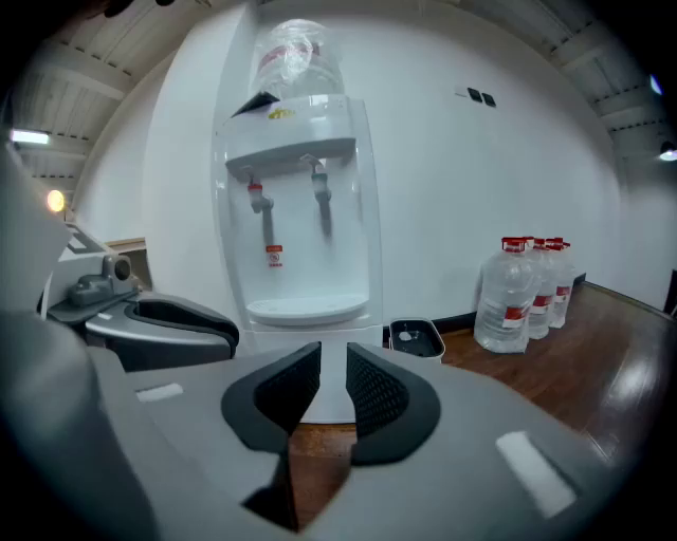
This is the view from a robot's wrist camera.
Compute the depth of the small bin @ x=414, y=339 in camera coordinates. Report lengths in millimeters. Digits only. 590
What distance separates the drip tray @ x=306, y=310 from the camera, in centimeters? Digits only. 26.7
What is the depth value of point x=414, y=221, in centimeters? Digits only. 61.1
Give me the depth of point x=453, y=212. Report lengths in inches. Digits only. 23.6
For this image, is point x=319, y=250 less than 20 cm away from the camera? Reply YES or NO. NO
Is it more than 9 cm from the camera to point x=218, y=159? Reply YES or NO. YES
